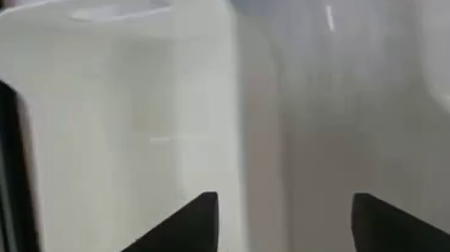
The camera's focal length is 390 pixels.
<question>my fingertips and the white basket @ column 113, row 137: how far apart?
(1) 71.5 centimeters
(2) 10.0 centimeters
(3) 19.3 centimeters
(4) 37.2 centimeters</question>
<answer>(3)</answer>
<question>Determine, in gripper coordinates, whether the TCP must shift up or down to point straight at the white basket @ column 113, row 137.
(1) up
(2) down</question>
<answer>(2)</answer>
